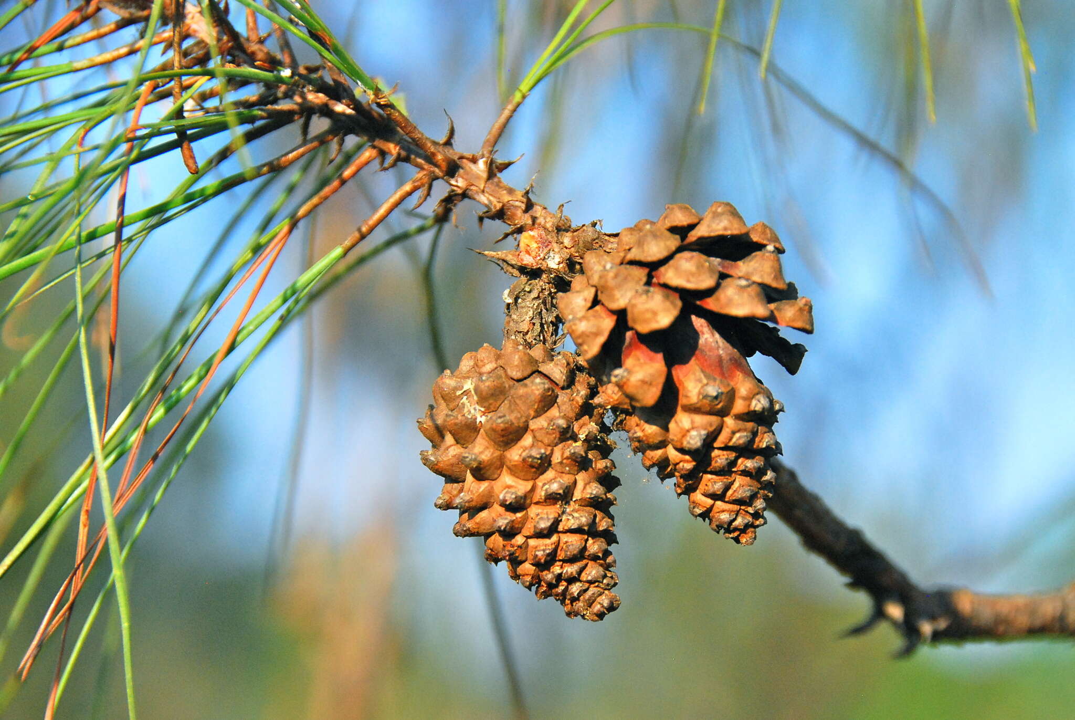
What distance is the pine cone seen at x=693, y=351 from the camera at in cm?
About 17.0 cm.
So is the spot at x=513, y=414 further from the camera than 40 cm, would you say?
Nope.
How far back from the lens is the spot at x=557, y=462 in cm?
About 17.7 cm.
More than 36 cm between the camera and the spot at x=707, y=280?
Nope.
